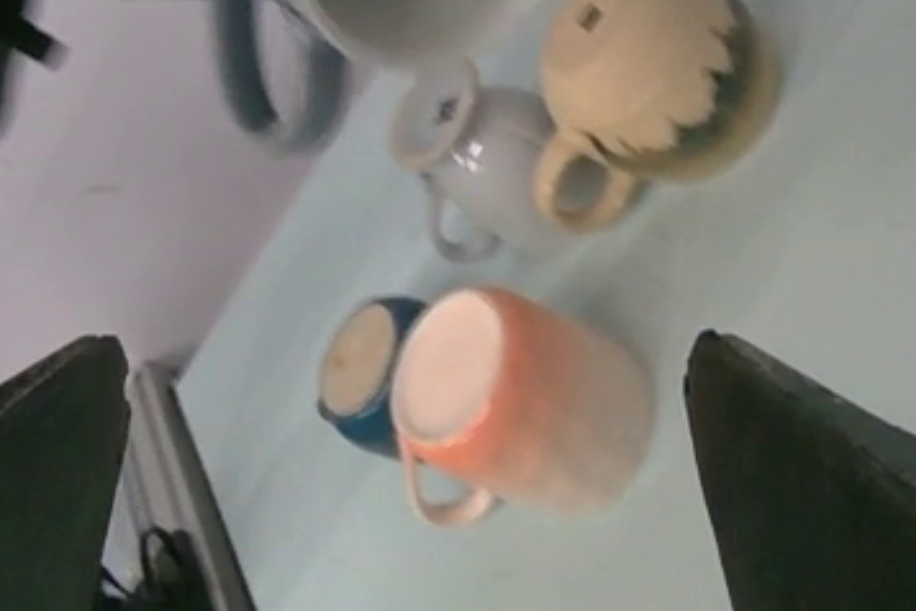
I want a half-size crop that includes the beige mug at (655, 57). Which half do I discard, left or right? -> left
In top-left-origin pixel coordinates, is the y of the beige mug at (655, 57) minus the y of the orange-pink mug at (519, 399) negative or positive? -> negative
